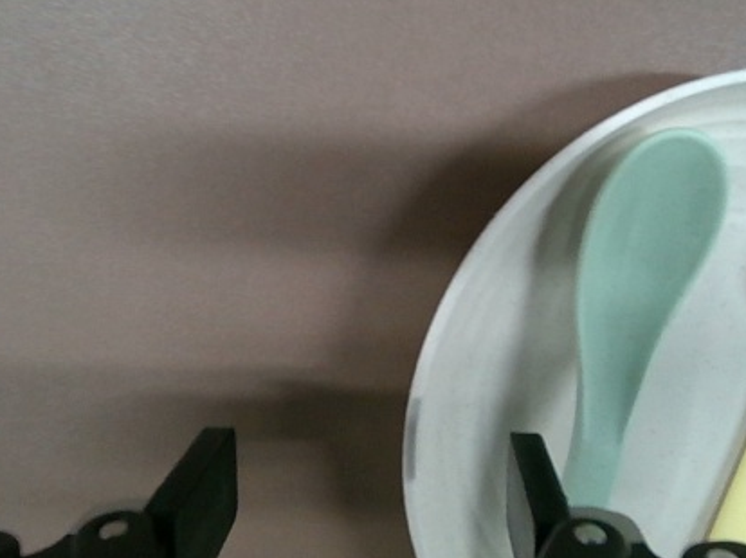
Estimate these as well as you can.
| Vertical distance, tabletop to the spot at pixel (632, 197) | 0.016m |
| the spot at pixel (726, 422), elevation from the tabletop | 0.000m |
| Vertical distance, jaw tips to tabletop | 0.035m |
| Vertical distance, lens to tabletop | 0.186m |
